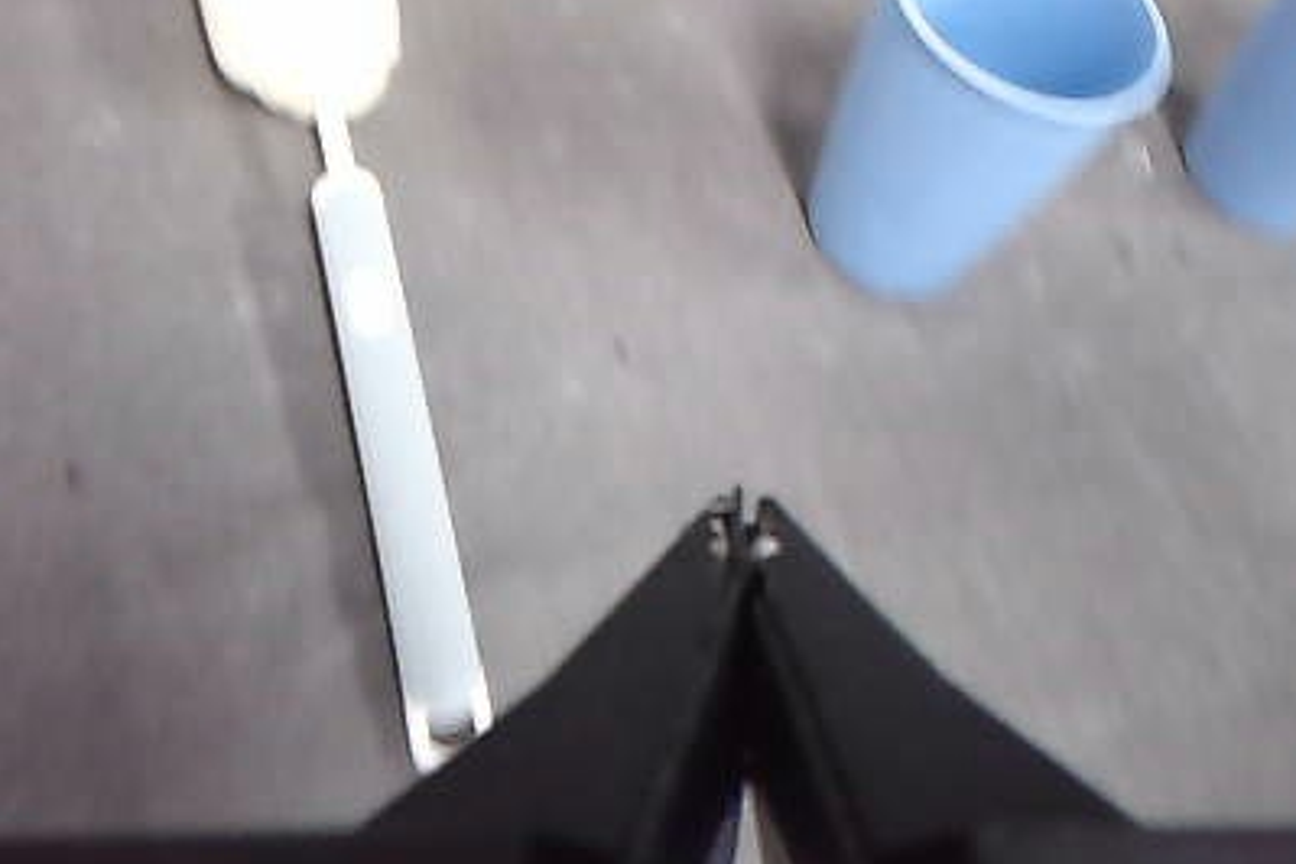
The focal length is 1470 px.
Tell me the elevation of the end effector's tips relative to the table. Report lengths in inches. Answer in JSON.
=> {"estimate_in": 9.2}
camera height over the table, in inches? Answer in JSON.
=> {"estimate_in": 13.8}
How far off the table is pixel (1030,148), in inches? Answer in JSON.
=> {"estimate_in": 3.5}
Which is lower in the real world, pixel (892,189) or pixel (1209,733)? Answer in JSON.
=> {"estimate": "pixel (1209,733)"}
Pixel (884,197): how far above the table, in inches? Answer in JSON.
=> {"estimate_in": 1.7}
